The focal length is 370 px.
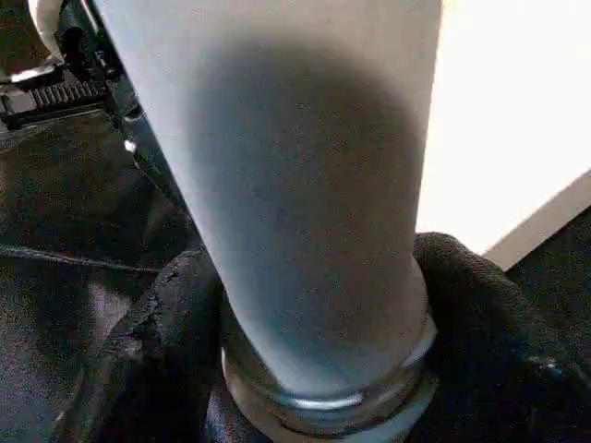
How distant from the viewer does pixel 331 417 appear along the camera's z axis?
78mm

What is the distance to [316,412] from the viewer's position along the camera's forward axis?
0.258ft

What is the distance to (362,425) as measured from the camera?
79 mm

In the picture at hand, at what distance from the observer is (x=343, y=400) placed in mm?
78
